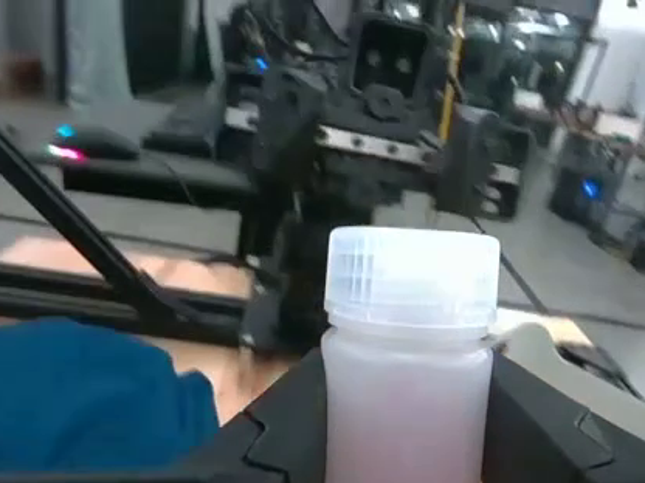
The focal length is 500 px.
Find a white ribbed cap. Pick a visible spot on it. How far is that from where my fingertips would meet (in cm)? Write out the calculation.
Where the fingertips would meet: pixel (406, 366), depth: about 10.9 cm
White ribbed cap: pixel (413, 277), depth: about 8.5 cm
Ahead = object depth - fingertip depth = 8.5 - 10.9 = -2.4 cm
Right of the fingertips: about -0.1 cm
Down from the fingertips: about -1.9 cm
Distance = sqrt(ahead^2 + right^2 + down^2) = sqrt((-2.4)^2 + (-0.1)^2 + (-1.9)^2) = 3.1 cm
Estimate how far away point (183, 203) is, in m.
0.794
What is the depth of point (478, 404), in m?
0.089
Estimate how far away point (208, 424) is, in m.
0.349
